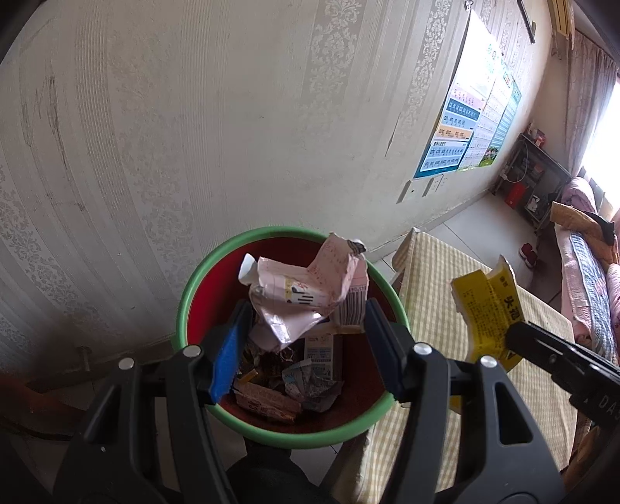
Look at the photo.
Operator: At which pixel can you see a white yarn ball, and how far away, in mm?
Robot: I can't tell, because I don't see any white yarn ball.
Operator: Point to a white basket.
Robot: I can't see the white basket here.
